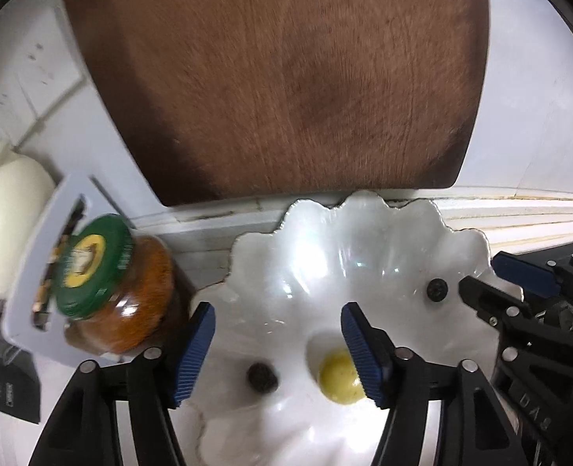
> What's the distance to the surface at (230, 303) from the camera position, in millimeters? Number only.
190
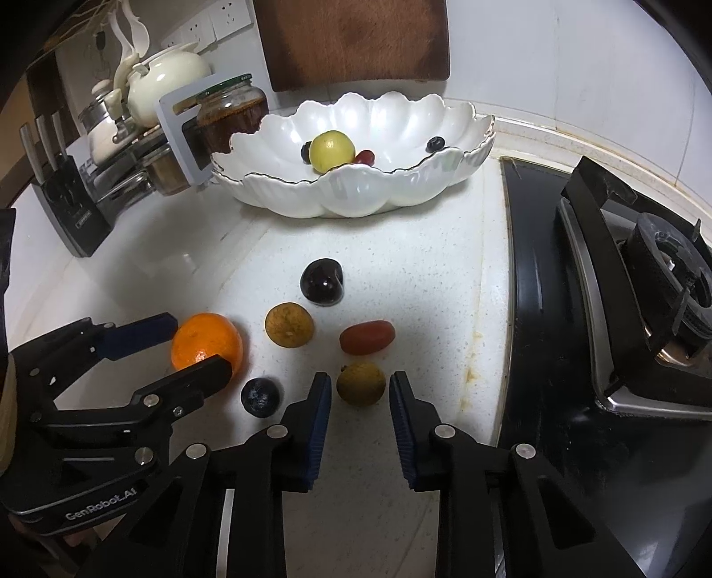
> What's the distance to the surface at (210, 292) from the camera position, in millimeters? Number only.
200
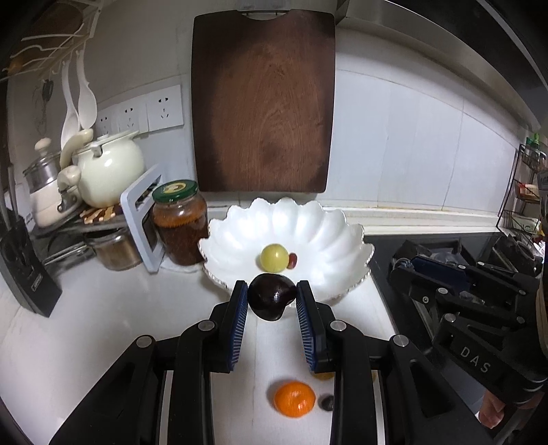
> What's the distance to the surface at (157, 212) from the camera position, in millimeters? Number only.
315
